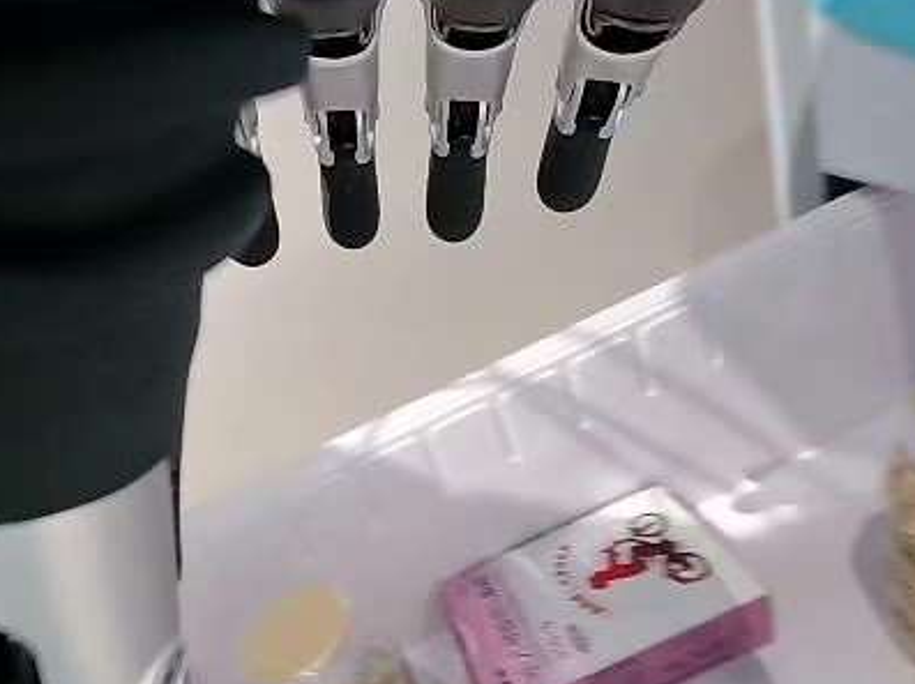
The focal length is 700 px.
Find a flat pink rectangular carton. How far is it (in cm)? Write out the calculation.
Pixel: (607, 616)
Edges: (466, 678), (726, 555)
Span in pixels = √((726 − 466)² + (678 − 555)²) = 288 px
Physical span ≈ 11.0 cm
Distance from the camera = focal length × physical span ÷ span in pixels = 700 × 11.0 ÷ 288 = 26.7 cm
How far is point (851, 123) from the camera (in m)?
0.28
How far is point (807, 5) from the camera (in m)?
0.28
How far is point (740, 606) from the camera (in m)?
0.25
